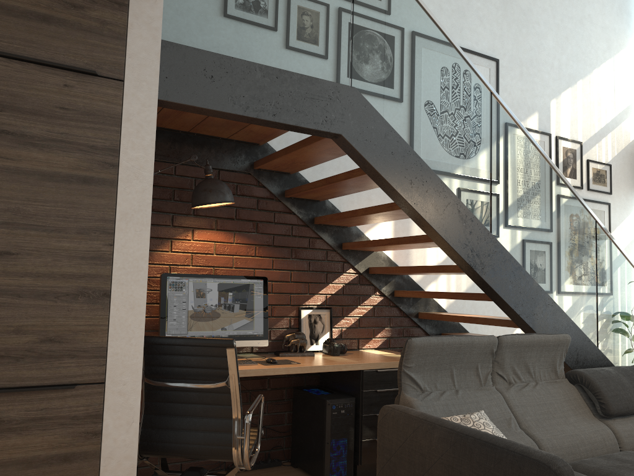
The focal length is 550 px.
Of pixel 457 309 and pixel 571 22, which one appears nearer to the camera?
pixel 457 309

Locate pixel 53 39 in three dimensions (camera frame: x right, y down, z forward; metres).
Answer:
(-0.97, -0.73, 2.02)

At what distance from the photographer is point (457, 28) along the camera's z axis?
495 cm

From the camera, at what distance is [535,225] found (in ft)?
11.7

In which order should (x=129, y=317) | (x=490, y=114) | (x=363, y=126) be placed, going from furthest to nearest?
1. (x=490, y=114)
2. (x=363, y=126)
3. (x=129, y=317)

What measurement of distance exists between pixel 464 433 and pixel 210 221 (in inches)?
84.6

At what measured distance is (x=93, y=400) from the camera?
79.0 inches

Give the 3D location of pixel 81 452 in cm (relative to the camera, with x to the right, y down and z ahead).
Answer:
(-85, 77, 198)

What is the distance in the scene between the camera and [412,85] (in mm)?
3127

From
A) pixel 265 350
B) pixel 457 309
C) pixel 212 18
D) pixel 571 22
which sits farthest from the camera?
pixel 571 22

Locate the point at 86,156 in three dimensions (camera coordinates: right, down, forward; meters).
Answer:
(-0.86, -0.30, 2.05)

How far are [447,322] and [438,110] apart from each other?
2097 mm

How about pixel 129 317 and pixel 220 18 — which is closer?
pixel 129 317

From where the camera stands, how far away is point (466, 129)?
10.9 feet

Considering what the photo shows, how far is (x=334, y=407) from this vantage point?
134 inches

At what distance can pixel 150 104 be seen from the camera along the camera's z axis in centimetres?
218

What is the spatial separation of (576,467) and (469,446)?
866mm

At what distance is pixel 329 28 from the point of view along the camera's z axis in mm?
2869

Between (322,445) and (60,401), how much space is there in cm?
188

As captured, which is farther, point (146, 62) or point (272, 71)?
point (272, 71)

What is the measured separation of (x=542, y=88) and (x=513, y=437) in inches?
153

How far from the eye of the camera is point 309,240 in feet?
13.4

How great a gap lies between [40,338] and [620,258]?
12.5 feet
